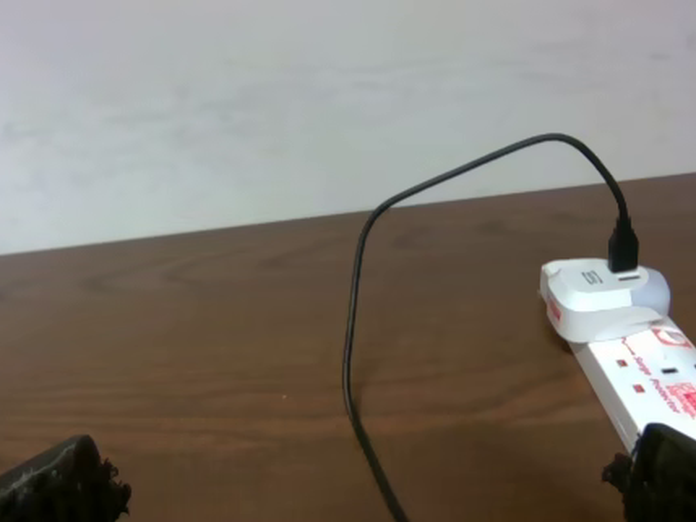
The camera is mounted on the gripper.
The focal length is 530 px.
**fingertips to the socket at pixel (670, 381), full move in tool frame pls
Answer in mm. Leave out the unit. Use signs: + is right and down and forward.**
(+176, +99, +177)

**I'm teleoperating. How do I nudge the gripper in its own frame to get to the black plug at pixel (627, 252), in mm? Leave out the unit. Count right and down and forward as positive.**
(+170, +46, +243)

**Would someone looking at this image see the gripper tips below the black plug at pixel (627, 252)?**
yes

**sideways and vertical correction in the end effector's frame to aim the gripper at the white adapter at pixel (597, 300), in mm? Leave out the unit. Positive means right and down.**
(+147, +70)

